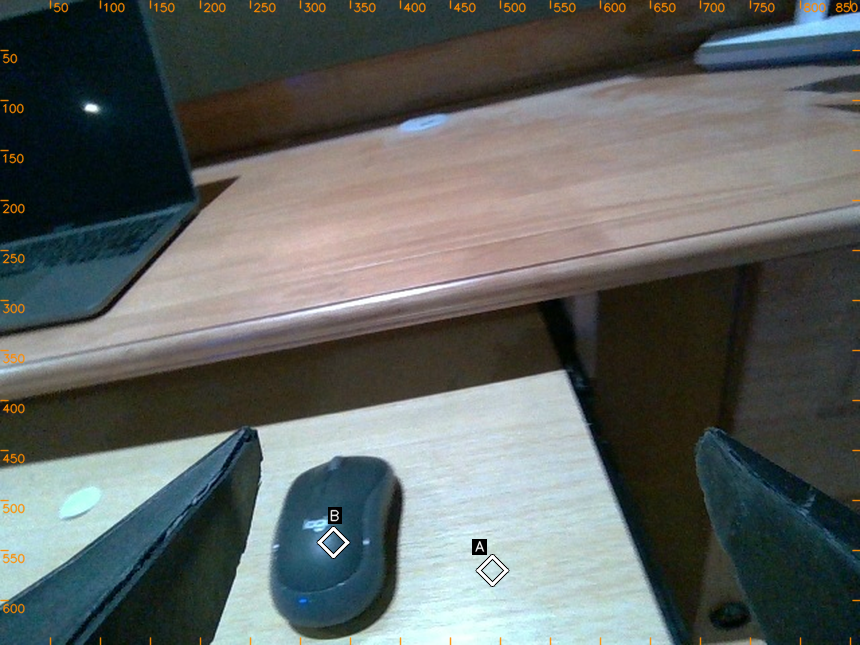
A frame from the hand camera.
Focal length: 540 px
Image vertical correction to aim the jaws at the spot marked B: down
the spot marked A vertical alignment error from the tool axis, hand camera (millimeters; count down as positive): 146
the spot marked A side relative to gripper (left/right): right
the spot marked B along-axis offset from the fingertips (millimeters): 79
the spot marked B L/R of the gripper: left
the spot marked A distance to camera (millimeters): 242
